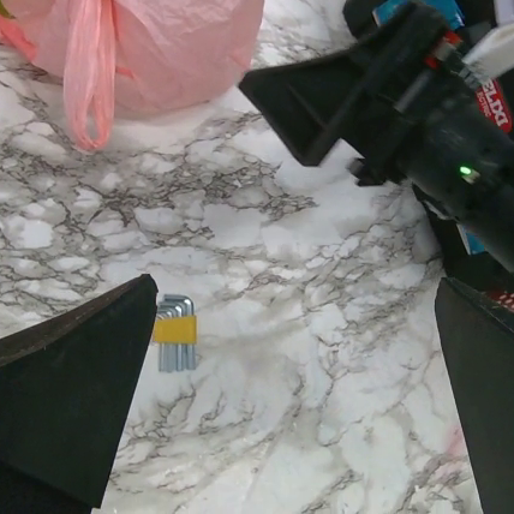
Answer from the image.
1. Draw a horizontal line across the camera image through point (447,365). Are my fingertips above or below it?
above
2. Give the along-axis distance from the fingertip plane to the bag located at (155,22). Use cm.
22
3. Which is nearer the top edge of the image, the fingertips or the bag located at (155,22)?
the bag located at (155,22)
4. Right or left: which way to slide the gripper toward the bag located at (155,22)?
left
